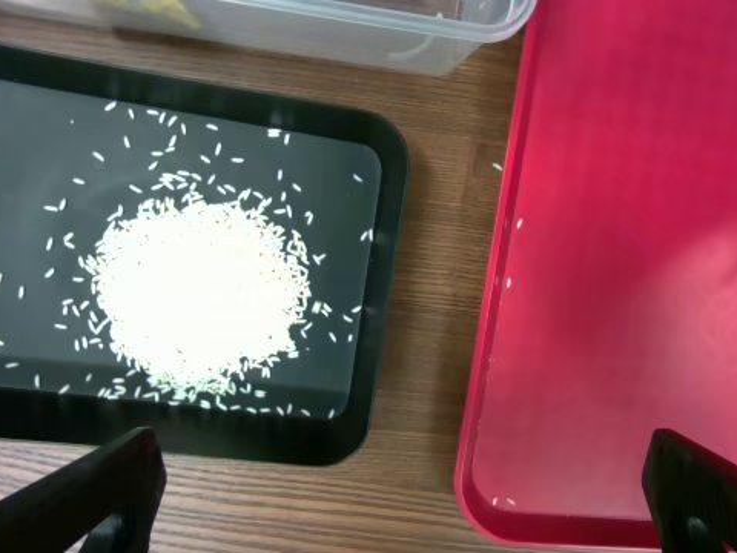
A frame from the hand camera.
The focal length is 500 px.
0.2 m — is the point at (576,429) closer than that to the camera? Reply YES or NO.
NO

What's the range from the camera to the point at (521,201) (m)? Just the number.
0.30

How far is the point at (521,201) located from the point at (478,515) (m)? Just the number.
0.20

How far does the camera sit from the point at (634,450) (m)? Just the number.
0.32

